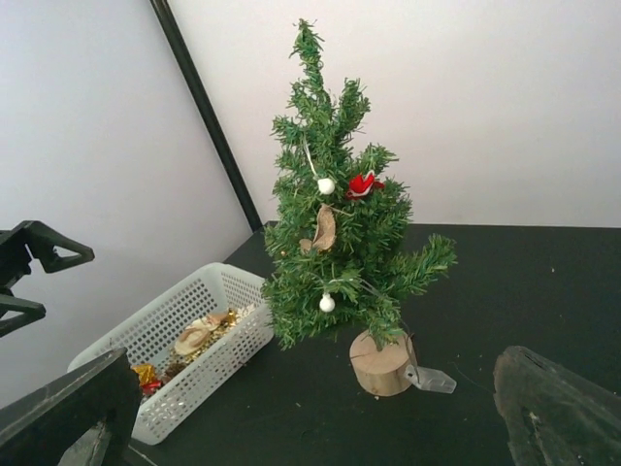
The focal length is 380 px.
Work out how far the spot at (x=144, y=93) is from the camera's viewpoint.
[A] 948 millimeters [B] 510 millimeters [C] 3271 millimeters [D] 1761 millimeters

[A] 948 millimeters

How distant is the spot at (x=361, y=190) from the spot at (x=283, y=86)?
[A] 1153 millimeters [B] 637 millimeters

[B] 637 millimeters

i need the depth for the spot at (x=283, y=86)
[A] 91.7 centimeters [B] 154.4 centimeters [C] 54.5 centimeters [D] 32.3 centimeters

[A] 91.7 centimeters

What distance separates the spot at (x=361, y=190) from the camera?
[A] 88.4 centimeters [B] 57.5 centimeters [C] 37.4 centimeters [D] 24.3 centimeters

[C] 37.4 centimeters

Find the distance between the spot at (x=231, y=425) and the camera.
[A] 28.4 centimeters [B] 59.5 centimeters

[B] 59.5 centimeters

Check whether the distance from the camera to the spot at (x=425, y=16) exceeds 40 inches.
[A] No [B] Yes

[A] No

